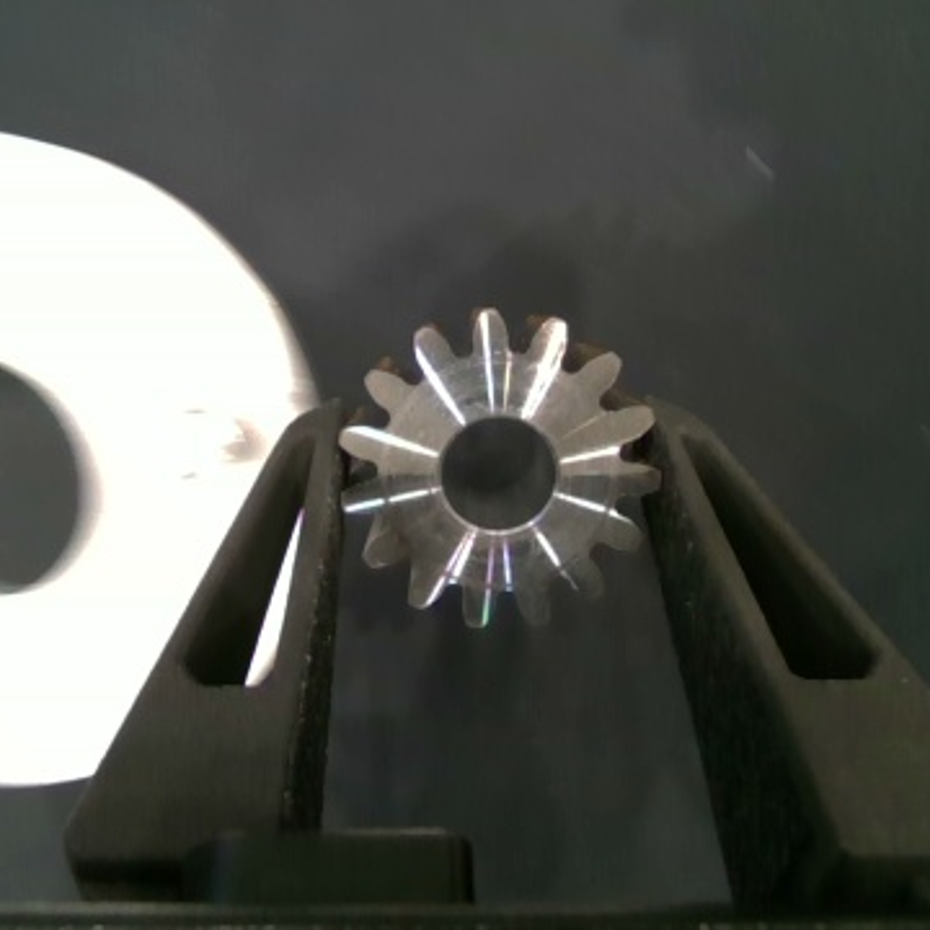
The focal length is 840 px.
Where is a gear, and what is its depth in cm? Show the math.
Position in the image: (494, 489)
Edges: (487, 310), (510, 591)
Size in the image = √((510 − 487)² + (591 − 310)²) = 282 px
Physical size ≈ 3.6 cm
Depth = focal length × physical size ÷ size in the image = 840 × 3.6 ÷ 282 = 10.7 cm
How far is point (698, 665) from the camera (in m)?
0.095
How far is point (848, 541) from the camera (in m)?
0.171
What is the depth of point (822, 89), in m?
0.157
